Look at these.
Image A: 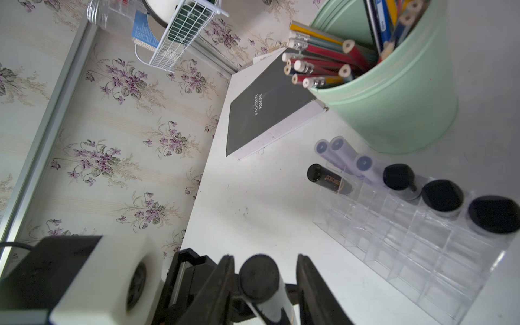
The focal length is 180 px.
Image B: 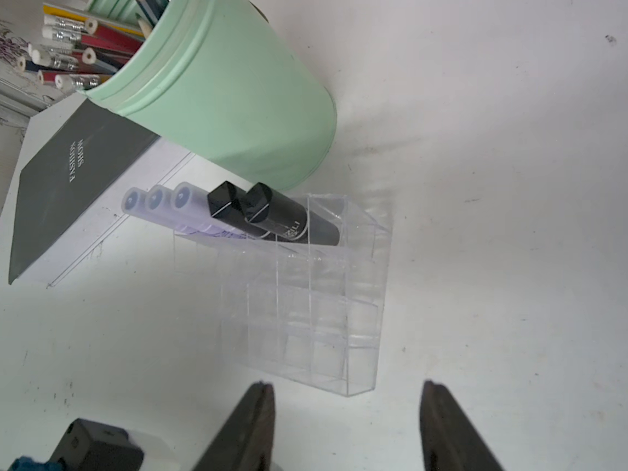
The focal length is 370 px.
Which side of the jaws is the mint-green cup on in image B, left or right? left
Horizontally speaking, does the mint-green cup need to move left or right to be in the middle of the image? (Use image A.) left
